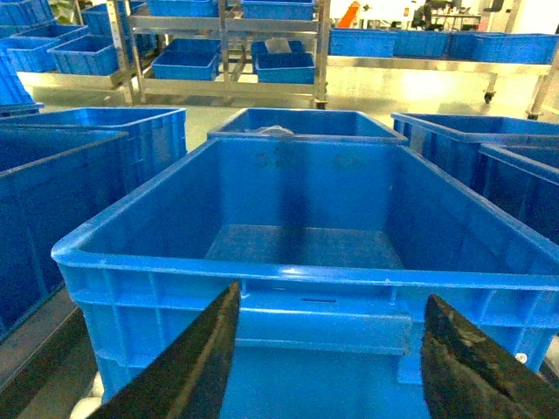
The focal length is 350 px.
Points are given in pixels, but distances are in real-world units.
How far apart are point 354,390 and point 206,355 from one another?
17.8 cm

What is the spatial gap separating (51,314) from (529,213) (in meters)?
0.616

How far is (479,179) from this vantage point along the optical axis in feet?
2.038

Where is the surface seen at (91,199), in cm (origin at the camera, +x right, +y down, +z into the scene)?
(-28.9, -2.6, 51.6)

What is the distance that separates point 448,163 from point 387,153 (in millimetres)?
182

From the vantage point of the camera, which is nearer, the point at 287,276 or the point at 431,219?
the point at 287,276

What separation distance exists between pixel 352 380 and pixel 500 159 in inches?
19.23

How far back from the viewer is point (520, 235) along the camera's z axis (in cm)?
25.1

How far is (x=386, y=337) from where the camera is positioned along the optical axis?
7.46 inches

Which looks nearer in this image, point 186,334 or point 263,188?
point 186,334

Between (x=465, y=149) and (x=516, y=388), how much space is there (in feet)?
2.152

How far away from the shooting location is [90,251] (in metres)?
0.224

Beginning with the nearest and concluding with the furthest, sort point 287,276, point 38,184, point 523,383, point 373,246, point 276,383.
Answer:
1. point 523,383
2. point 287,276
3. point 276,383
4. point 38,184
5. point 373,246

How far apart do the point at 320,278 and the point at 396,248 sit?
398 millimetres

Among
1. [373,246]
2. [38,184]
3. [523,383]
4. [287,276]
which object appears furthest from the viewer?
[373,246]

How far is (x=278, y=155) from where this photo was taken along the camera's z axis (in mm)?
587

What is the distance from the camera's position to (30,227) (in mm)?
389

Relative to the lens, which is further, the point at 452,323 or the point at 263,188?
the point at 263,188

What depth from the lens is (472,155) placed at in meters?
0.625

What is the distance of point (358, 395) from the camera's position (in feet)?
0.729

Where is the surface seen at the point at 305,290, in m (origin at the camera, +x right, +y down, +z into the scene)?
(0.011, 0.041, 0.194)

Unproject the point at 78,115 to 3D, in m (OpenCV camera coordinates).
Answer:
(-0.594, -0.290, 0.993)

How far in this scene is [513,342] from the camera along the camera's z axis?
8.16 inches
